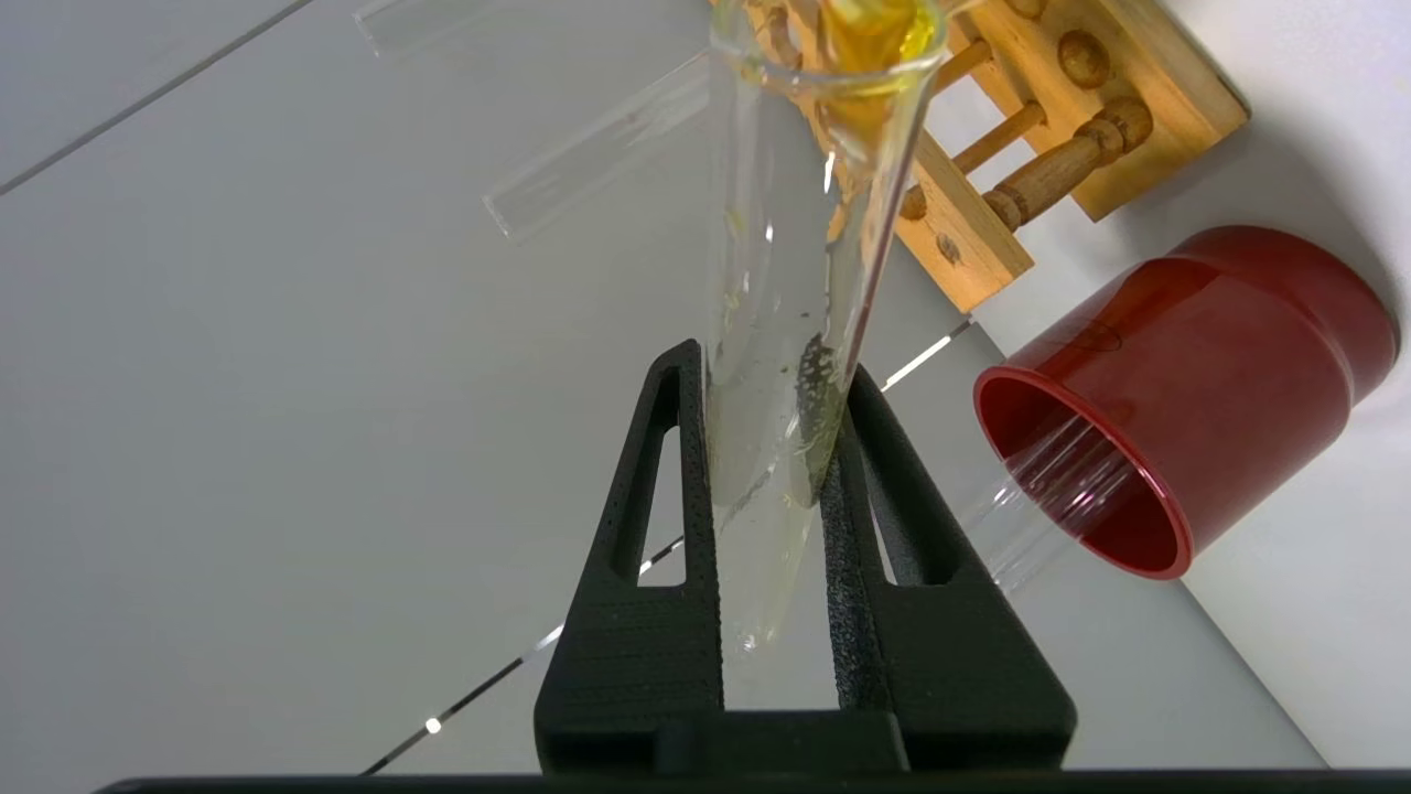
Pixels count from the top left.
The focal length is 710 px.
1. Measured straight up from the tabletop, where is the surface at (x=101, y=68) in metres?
0.328
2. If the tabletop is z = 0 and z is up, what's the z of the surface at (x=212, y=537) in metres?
0.431
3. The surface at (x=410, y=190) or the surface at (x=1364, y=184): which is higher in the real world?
surface at (x=410, y=190)
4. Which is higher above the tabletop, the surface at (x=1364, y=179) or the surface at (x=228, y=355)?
surface at (x=228, y=355)
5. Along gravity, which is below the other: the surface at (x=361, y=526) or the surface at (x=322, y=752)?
surface at (x=361, y=526)
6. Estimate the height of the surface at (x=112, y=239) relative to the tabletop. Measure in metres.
0.382
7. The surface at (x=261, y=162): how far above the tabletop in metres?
0.284
